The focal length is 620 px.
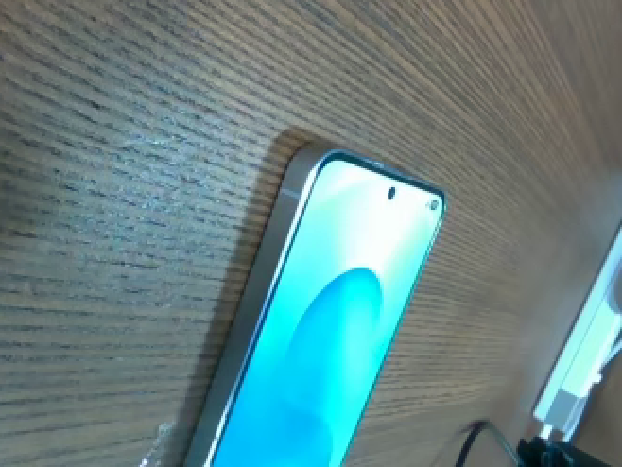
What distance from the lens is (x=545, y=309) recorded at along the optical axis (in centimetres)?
39.3

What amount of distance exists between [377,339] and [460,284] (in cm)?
8.1

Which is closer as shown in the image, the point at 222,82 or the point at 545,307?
the point at 222,82

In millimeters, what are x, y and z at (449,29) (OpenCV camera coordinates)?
(36, -55, 170)

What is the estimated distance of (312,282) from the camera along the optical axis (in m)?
0.146

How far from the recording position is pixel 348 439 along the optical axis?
0.194 meters

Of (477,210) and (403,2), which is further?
(477,210)

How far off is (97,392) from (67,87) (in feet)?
0.191

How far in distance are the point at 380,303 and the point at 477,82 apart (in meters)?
0.076

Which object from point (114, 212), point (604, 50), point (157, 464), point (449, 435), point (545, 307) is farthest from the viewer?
point (545, 307)

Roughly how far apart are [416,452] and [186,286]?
0.674ft

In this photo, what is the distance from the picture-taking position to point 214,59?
10.8 centimetres

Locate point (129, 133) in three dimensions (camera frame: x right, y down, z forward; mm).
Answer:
(-30, -16, 99)

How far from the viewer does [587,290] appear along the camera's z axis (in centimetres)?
47.7

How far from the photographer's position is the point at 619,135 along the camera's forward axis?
37.2 centimetres

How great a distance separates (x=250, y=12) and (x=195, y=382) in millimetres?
80

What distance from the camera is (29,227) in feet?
0.295

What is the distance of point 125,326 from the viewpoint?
11.3 centimetres

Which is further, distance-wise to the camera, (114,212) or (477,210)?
(477,210)

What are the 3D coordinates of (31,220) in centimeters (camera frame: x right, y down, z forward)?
(-4.3, -0.2, 9.0)

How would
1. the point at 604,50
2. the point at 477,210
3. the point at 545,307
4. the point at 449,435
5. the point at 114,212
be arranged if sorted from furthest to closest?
the point at 545,307
the point at 449,435
the point at 604,50
the point at 477,210
the point at 114,212

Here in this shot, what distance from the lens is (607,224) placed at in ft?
1.467

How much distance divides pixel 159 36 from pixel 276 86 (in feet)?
0.103
